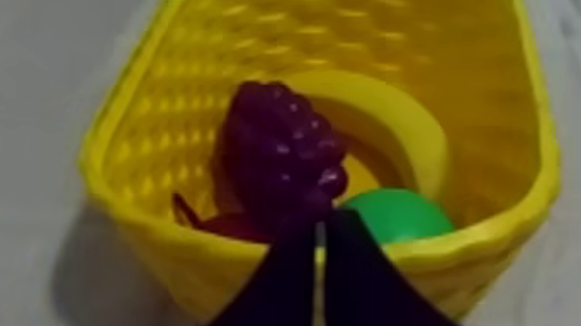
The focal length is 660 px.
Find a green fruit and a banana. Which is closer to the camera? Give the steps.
Green fruit: pixel (401, 216), depth: about 29.0 cm
Banana: pixel (372, 112), depth: about 38.0 cm
Compare the depths: 29.0 < 38.0
Closer: green fruit
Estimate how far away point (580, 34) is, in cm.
49.2
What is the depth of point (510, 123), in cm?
31.7
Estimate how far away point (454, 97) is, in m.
0.380
